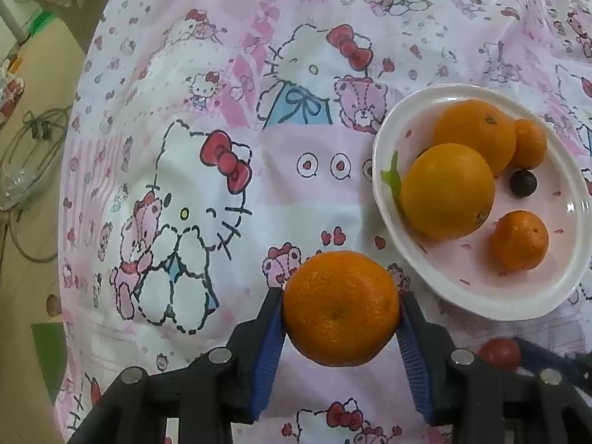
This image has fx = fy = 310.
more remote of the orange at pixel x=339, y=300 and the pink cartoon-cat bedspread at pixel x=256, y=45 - The pink cartoon-cat bedspread.
